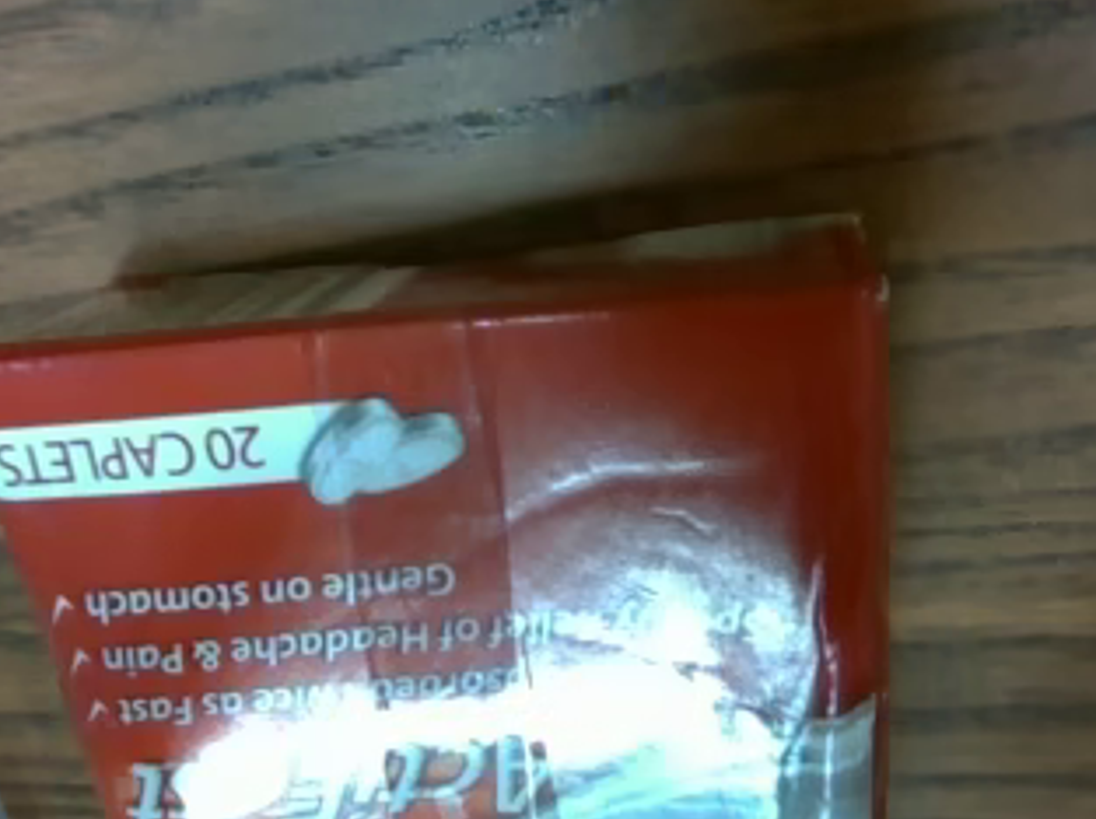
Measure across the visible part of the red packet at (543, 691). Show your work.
Actual size ≈ 6.7 cm
Edge pixels: (68, 697), (884, 688)
Size in pixels = √((884 − 68)² + (697 − 688)²) = 816 px
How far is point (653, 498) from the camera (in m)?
0.083
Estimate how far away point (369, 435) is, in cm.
8.3
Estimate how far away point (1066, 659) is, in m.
0.117
